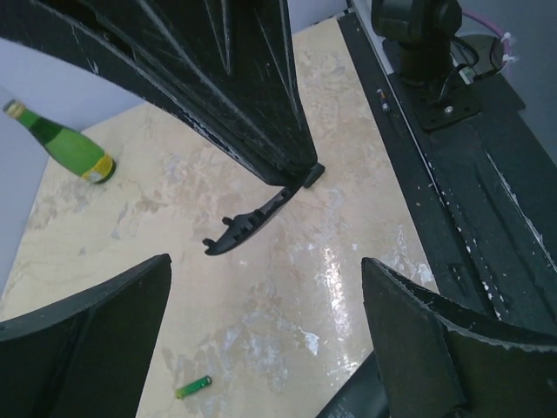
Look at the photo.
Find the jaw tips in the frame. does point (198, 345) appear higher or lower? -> In the frame, point (198, 345) appears lower than the jaw tips.
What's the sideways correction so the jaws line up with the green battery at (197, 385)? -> That's 8.9 centimeters to the left.
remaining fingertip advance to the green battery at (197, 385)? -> I'd say 2.7 centimeters.
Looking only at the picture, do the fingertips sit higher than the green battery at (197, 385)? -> Yes.
